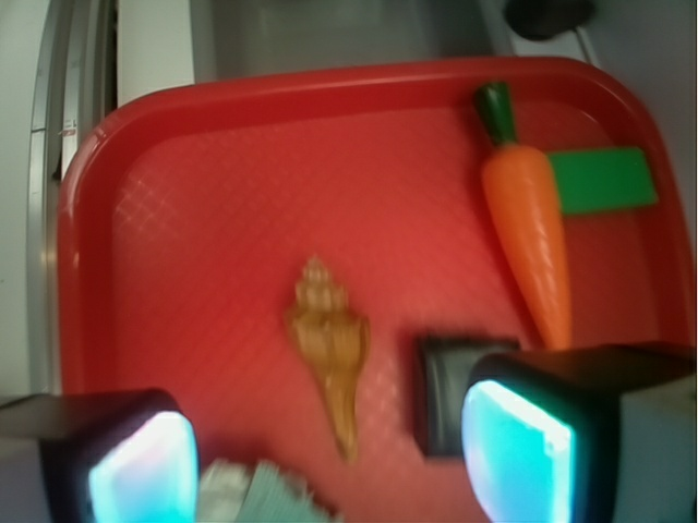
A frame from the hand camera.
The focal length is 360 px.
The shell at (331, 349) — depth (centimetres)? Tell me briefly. The shell at (331, 349) lies at roughly 13.4 centimetres from the camera.
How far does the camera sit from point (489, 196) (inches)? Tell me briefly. Relative to the camera, point (489, 196) sits at a depth of 6.1 inches.
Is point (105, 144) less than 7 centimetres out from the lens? No.
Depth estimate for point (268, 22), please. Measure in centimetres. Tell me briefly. Point (268, 22) appears at a camera distance of 18.2 centimetres.
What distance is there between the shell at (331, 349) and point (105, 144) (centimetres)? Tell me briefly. The distance from the shell at (331, 349) to point (105, 144) is 13.8 centimetres.
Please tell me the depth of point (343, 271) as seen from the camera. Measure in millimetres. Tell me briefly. From the viewpoint of this photo, point (343, 271) is 161 millimetres away.
